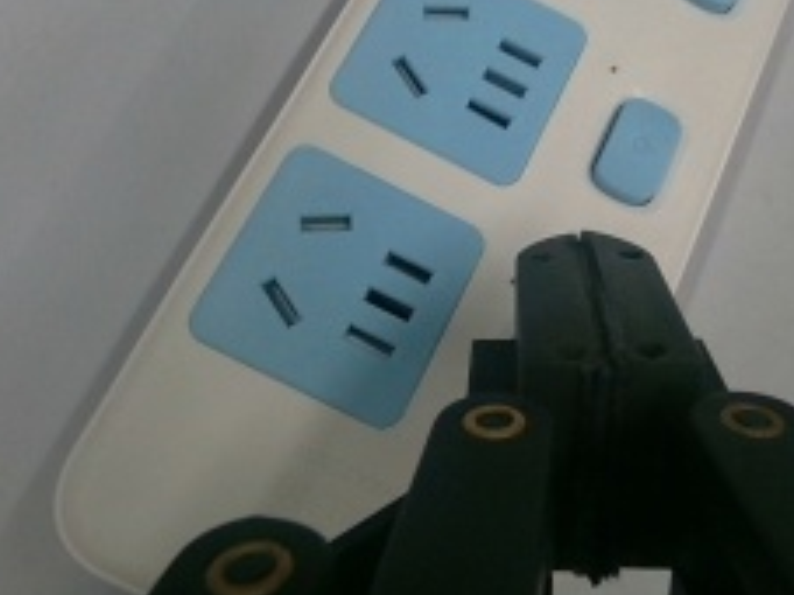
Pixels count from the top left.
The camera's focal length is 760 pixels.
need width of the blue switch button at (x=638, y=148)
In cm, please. 1.1 centimetres.
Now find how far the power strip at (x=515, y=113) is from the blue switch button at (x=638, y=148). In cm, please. 2.2 centimetres.
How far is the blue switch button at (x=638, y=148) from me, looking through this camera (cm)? 12.9 centimetres.
